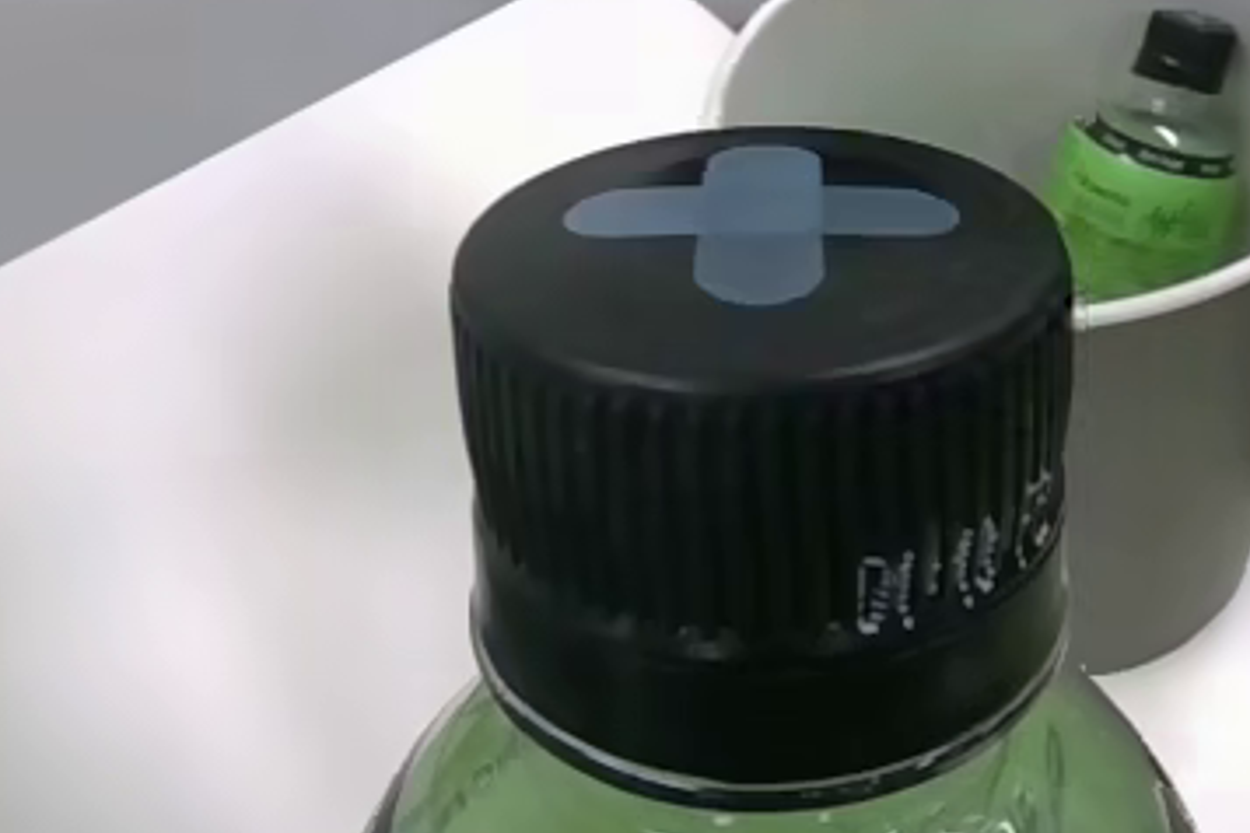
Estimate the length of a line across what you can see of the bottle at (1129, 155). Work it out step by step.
True size ≈ 6.1 cm
Opposite edges: (1058, 157), (1236, 153)
Size in pixels = √((1236 - 1058)² + (157 - 153)²) = 178 px
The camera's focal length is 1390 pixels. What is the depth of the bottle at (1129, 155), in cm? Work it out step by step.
Distance = focal length · true size / size in pixels = 1390 · 6.1 / 178 = 47.6 cm
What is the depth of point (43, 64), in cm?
157.0
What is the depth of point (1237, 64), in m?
0.474
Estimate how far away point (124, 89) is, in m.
1.639
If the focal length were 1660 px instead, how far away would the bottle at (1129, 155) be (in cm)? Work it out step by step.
Distance = focal length · true size / size in pixels = 1660 · 6.1 / 178 = 56.9 cm
